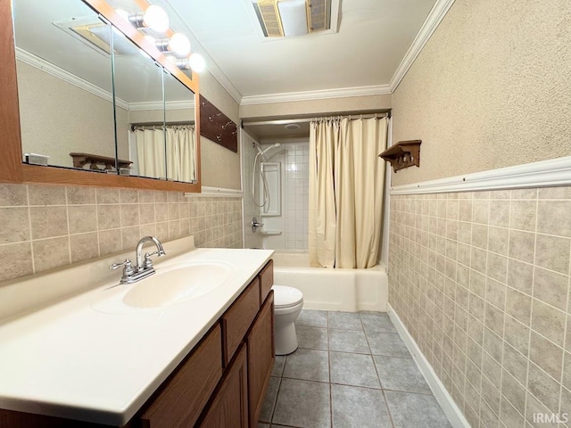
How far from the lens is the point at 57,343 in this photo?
0.48 metres

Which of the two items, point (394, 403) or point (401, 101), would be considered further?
point (401, 101)

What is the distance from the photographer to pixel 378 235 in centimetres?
236

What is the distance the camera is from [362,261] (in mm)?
2393

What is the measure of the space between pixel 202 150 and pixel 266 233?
75.0 inches

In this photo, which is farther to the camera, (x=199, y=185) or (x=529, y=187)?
(x=199, y=185)

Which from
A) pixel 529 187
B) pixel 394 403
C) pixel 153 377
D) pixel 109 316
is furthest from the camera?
pixel 394 403

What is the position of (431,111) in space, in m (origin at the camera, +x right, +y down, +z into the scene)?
(0.90, -0.63, 1.40)

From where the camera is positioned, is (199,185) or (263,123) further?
(263,123)

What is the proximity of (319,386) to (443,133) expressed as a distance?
161 centimetres

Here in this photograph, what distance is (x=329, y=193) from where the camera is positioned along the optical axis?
7.93 feet

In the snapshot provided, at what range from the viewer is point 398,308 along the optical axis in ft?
6.32

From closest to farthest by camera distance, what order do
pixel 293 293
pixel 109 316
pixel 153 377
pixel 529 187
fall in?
1. pixel 153 377
2. pixel 109 316
3. pixel 529 187
4. pixel 293 293

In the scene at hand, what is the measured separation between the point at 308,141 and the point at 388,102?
3.99 ft

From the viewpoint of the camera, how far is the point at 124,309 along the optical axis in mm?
646

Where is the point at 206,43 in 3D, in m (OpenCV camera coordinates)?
(-0.54, -1.17, 1.57)

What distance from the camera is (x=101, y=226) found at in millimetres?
883

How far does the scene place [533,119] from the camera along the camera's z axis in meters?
0.73

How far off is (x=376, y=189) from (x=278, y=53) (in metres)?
1.49

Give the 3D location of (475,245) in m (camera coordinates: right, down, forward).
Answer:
(0.82, 0.14, 0.98)

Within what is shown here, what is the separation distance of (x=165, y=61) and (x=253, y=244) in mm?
2101

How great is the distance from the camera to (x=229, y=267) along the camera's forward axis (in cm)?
104

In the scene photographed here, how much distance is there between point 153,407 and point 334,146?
2.38m
